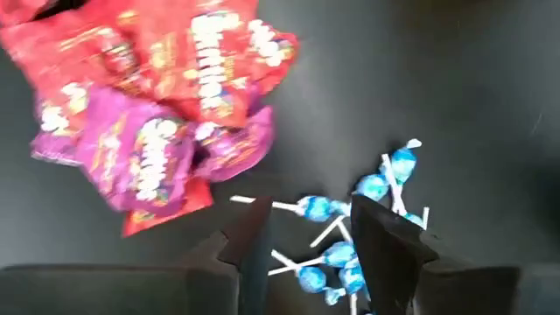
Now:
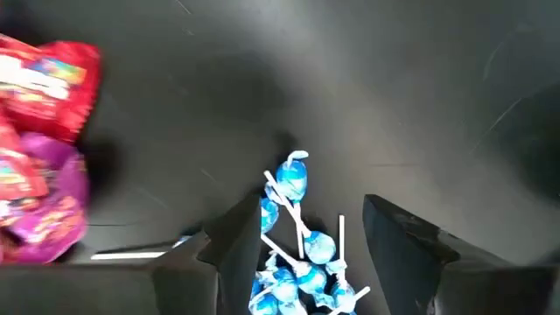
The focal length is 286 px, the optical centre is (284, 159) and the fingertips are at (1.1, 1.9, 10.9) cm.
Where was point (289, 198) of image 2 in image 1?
[396, 178]
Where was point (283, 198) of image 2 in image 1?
[392, 177]
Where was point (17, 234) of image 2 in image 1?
[211, 153]
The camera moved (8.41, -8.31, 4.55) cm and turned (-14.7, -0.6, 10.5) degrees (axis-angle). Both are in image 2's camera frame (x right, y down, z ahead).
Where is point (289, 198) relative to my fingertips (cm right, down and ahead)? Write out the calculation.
In image 1: (396, 178)
Lens distortion: small
Corrected for the turn = (396, 178) rotated by (14.7, 0.6, -10.5) degrees = (397, 82)
Parallax in y = 82 - 198 = -116 px
Pixels from centre = 82 - 159 = -77 px
Depth = (focal length × move down - pixels from centre × move ahead) / parallax = (286 × (-8.31) - (-77) × 4.55) / (-116) = (-2376.66 - (-350.35)) / (-116) = -2026.31 / (-116) = 17.5 cm
Right of the camera = (x - centre x) × depth / focal length = (289 - 284) × 17.5 / 286 = 0.3 cm
Down from the camera = (y - centre y) × depth / focal length = (198 - 159) × 17.5 / 286 = 2.4 cm
Offset = (right, down, depth) - fingertips = (0.3, 2.4, 17.5) - (1.1, 1.9, 10.9) = (-0.8, 0.5, 6.6) cm
Is that point where the fingertips would close? no
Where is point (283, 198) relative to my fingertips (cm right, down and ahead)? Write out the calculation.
In image 1: (392, 177)
Lens distortion: small
Corrected for the turn = (392, 177) rotated by (14.7, 0.6, -10.5) degrees = (393, 82)
Parallax in y = 82 - 198 = -116 px
Pixels from centre = 82 - 159 = -77 px
Depth = (focal length × move down - pixels from centre × move ahead) / parallax = (286 × (-8.31) - (-77) × 4.55) / (-116) = (-2376.66 - (-350.35)) / (-116) = -2026.31 / (-116) = 17.5 cm
Right of the camera = (x - centre x) × depth / focal length = (283 - 284) × 17.5 / 286 = -0.1 cm
Down from the camera = (y - centre y) × depth / focal length = (198 - 159) × 17.5 / 286 = 2.4 cm
Offset = (right, down, depth) - fingertips = (-0.1, 2.4, 17.5) - (1.1, 1.9, 10.9) = (-1.2, 0.5, 6.6) cm
Is that point where the fingertips would close? no
